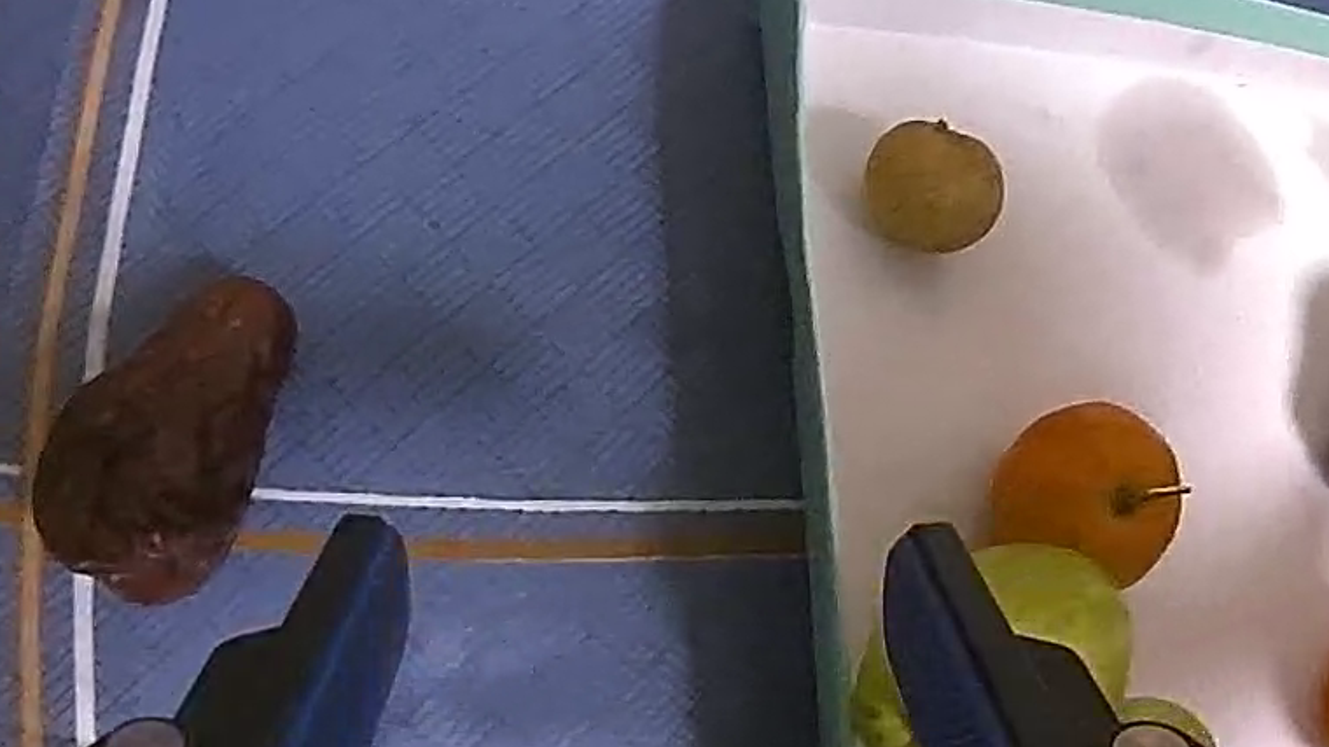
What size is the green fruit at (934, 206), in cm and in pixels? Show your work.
Physical size ≈ 2.4 cm
Opposite edges: (934, 123), (934, 252)
Size in pixels = 252 - 123 = 129 px
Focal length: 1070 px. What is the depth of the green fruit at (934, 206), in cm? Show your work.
Depth = focal length × physical size / size in pixels = 1070 × 2.4 / 129 = 19.9 cm
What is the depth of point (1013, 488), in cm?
17.9
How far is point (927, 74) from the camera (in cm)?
22.3
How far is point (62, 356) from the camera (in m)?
0.167
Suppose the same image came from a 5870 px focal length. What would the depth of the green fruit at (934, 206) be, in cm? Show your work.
Depth = focal length × physical size / size in pixels = 5870 × 2.4 / 129 = 109.2 cm
